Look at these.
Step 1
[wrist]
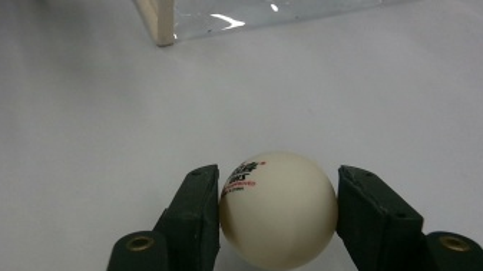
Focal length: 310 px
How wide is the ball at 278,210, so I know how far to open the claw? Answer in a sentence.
Side to side, the width of the ball at 278,210 is about 1.3 inches.
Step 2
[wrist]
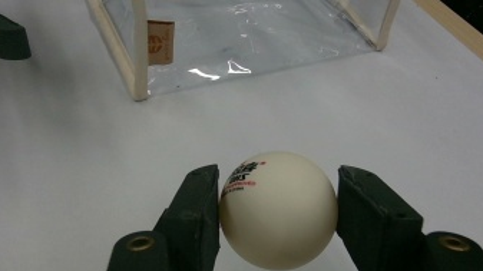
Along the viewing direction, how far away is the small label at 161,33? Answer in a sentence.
Relative to the camera, the small label at 161,33 sits at a depth of 7.7 inches.
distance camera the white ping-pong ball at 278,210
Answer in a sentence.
The z-distance from the camera to the white ping-pong ball at 278,210 is 3.0 inches.
